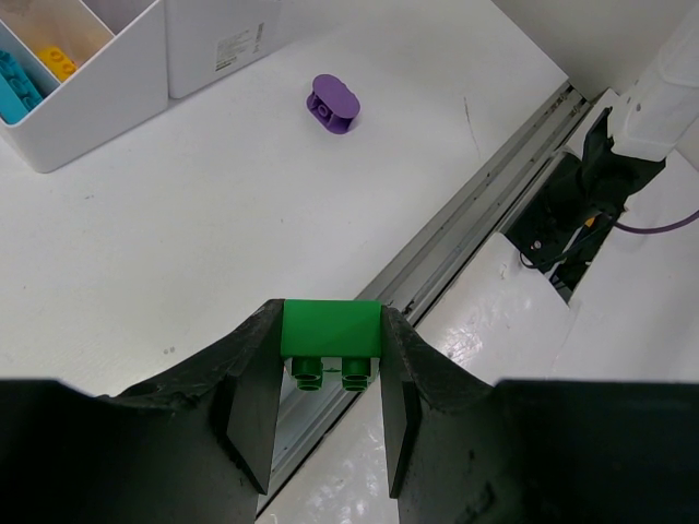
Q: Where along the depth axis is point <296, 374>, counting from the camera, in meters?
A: 0.137
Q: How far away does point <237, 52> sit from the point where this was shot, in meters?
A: 0.459
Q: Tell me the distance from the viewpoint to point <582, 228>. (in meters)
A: 0.562
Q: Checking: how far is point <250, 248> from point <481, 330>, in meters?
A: 0.261
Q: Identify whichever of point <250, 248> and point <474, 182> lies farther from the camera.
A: point <474, 182>
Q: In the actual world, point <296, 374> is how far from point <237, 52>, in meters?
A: 0.429
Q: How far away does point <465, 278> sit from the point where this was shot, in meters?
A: 0.485
